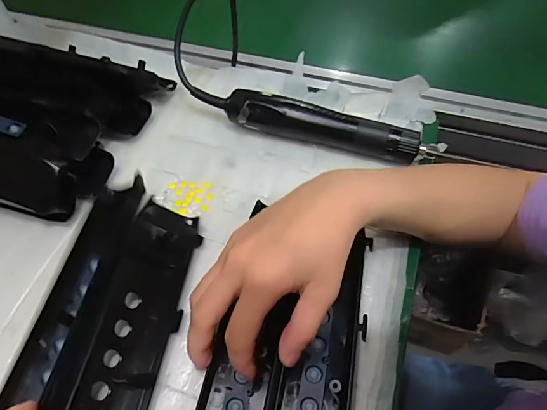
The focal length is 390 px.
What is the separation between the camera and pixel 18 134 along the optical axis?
1.270 feet

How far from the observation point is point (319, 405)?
26.9 cm

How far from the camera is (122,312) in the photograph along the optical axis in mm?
298

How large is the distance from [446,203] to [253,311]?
0.604 ft

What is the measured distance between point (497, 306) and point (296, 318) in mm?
908

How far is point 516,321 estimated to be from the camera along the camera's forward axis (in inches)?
37.52

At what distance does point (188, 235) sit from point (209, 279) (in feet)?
0.295

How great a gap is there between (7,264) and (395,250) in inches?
13.43

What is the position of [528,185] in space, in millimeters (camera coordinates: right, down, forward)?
(222, -17, 337)

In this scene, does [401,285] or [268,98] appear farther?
[268,98]

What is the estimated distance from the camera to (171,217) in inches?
13.62

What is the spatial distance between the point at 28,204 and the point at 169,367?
210 millimetres

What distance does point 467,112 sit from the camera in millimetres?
442

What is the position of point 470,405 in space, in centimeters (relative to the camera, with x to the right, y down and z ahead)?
(21.8, 22.2, 42.0)

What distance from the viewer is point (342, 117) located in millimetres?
395

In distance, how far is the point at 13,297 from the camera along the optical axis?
0.325 meters

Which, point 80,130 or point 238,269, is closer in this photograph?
point 238,269

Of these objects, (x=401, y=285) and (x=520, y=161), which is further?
(x=520, y=161)

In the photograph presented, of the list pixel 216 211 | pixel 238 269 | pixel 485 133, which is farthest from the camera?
pixel 485 133

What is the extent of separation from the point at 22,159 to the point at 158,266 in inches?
7.13

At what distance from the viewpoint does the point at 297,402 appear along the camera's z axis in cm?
27.0

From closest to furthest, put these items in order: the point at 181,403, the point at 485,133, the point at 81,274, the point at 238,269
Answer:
the point at 238,269 → the point at 181,403 → the point at 81,274 → the point at 485,133

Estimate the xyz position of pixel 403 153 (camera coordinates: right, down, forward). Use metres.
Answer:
(0.127, -0.050, 0.384)
